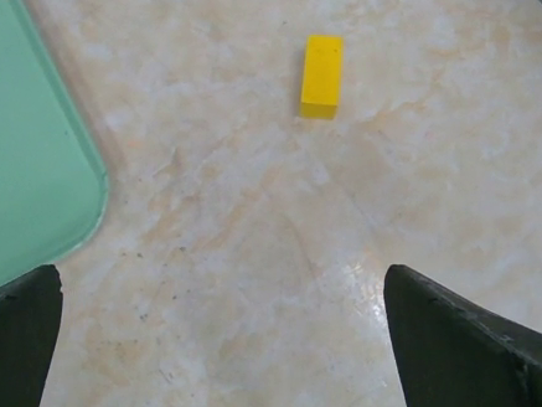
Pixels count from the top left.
Quick one: depth of the spot at pixel (404, 371)?
13.6 centimeters.

What distance separates the spot at pixel (335, 142) from the camera?
37.8 centimeters.

What depth does the camera see the spot at pixel (280, 289) at?
35.5 centimeters.

I wonder if the spot at pixel (288, 340) is further away from the camera than the spot at pixel (92, 20). Yes or no?
No.

Is the spot at pixel (124, 299) nearer than 50 centimeters to the camera or not? Yes or no?
Yes.

How far is the spot at pixel (77, 82) from me, looking through this camera?
38.9 centimeters.

how far away is the spot at pixel (280, 289) from the spot at pixel (288, 340)
3.3 centimeters.

